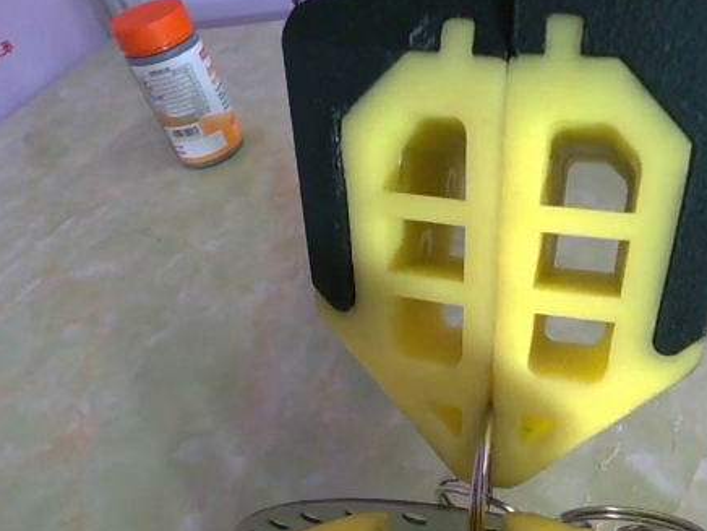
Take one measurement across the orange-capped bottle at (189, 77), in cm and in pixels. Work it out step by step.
Real size ≈ 5.0 cm
Opposite edges: (149, 98), (212, 66)
Size in the image = √((212 − 149)² + (98 − 66)²) = 71 px
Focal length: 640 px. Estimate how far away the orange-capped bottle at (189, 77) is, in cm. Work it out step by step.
Distance = focal length × real size / size in the image = 640 × 5.0 / 71 = 45.1 cm
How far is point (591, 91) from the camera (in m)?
0.07
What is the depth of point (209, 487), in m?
0.28
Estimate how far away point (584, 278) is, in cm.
8.3
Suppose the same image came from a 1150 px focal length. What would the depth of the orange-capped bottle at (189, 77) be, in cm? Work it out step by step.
Distance = focal length × real size / size in the image = 1150 × 5.0 / 71 = 81.0 cm
